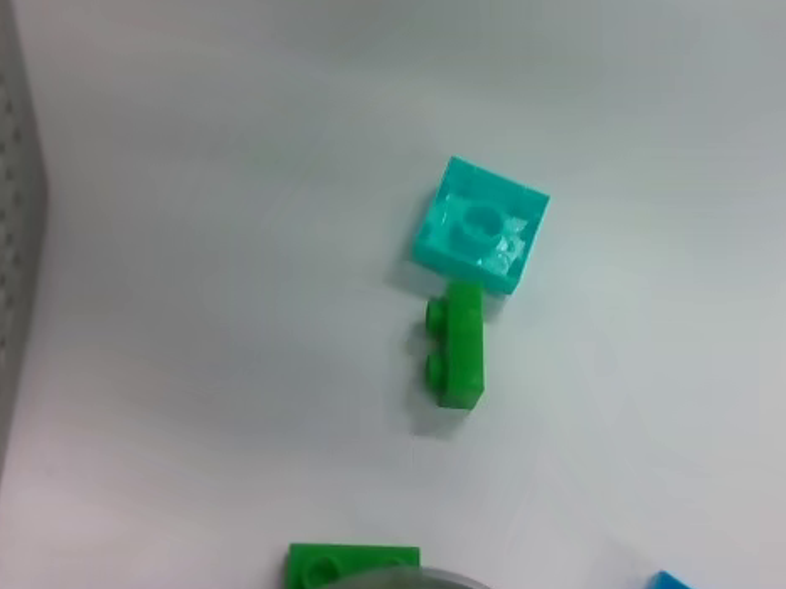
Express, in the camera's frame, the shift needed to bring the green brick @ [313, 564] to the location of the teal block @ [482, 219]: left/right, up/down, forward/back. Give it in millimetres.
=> Right 42mm, up 79mm and forward 59mm
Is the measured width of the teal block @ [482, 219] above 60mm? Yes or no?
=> No
